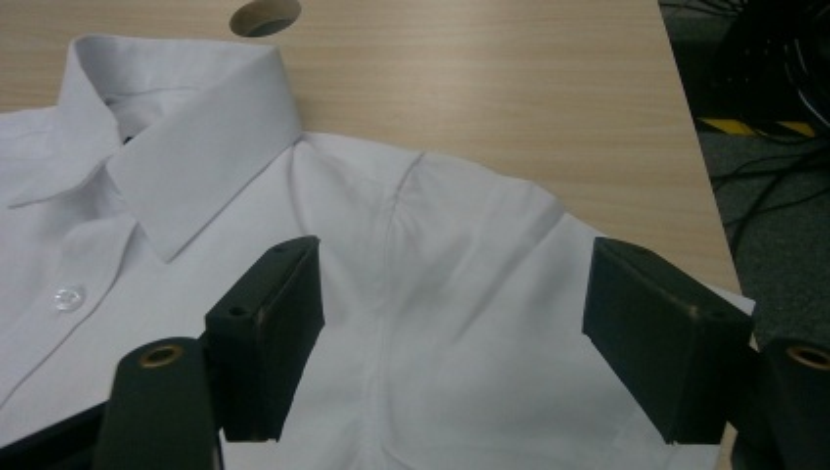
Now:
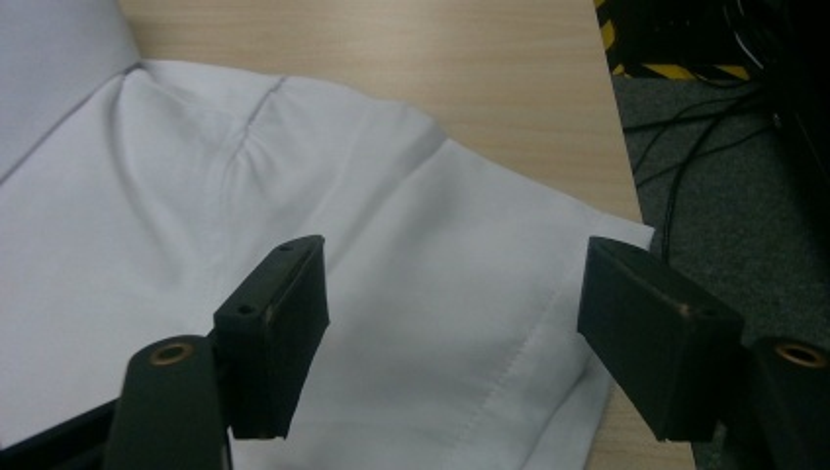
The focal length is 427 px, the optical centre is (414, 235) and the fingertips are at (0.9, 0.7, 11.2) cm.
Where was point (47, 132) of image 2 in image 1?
[240, 191]
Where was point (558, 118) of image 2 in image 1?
[660, 197]
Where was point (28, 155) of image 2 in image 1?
[225, 209]
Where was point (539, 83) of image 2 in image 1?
[640, 165]
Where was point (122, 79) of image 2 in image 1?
[292, 149]
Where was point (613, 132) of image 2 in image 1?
[711, 210]
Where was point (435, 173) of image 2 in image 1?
[558, 242]
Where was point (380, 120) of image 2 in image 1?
[508, 194]
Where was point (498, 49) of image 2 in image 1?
[603, 135]
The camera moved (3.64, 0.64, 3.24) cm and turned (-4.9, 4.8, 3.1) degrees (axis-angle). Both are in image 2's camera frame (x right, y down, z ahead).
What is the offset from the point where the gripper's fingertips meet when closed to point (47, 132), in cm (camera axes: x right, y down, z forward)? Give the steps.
Same point in image 1: (240, 191)
Lens distortion: small
With the camera's turn undone = (240, 191) rotated by (4.9, -4.8, -3.1) degrees = (191, 162)
Shift in x = 191 − 47 = 144 px
Pixels from centre = 191 − 414 = -223 px
Depth = (focal length × move right − pixels from centre × move ahead) / shift = (427 × 3.64 − (-223) × 3.24) / 144 = (1554.28 − (-722.52)) / 144 = 2276.8 / 144 = 15.8 cm
Right of the camera = (x − centre x) × depth / focal length = (47 − 414) × 15.8 / 427 = -13.6 cm
Down from the camera = (y − centre y) × depth / focal length = (132 − 235) × 15.8 / 427 = -3.8 cm
Offset = (right, down, depth) − fingertips = (-13.6, -3.8, 15.8) − (0.9, 0.7, 11.2) = (-14.5, -4.5, 4.6) cm
If I closed now, would that point be between the fingertips? no
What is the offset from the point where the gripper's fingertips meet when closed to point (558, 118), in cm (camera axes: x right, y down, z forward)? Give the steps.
Same point in image 1: (660, 197)
Lens distortion: small
With the camera's turn undone = (660, 197) rotated by (4.9, -4.8, -3.1) degrees = (614, 150)
Shift in x = 614 − 558 = 56 px
Pixels from centre = 614 − 414 = 200 px
Depth = (focal length × move right − pixels from centre × move ahead) / shift = (427 × 3.64 − 200 × 3.24) / 56 = (1554.28 − 648) / 56 = 906.28 / 56 = 16.2 cm
Right of the camera = (x − centre x) × depth / focal length = (558 − 414) × 16.2 / 427 = 5.5 cm
Down from the camera = (y − centre y) × depth / focal length = (118 − 235) × 16.2 / 427 = -4.4 cm
Offset = (right, down, depth) − fingertips = (5.5, -4.4, 16.2) − (0.9, 0.7, 11.2) = (4.6, -5.1, 5.0) cm
If I closed now, would that point be between the fingertips? no
